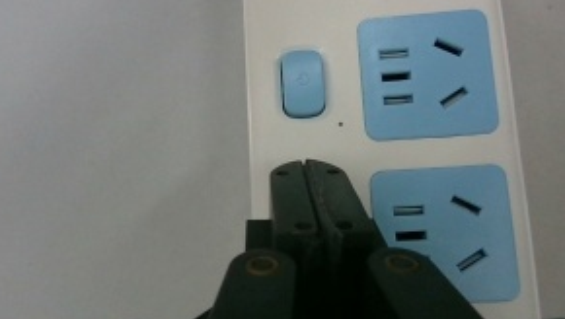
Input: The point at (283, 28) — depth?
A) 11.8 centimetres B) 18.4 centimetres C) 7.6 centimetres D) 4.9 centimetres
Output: A)
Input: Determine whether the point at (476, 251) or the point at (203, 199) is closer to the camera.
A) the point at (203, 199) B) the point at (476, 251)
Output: B)
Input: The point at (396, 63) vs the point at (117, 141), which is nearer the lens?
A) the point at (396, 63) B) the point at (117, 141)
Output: A)
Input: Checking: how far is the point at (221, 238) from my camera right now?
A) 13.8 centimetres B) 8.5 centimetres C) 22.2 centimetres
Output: A)
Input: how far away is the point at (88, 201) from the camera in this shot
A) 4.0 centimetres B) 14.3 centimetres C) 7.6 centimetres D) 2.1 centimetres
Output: B)
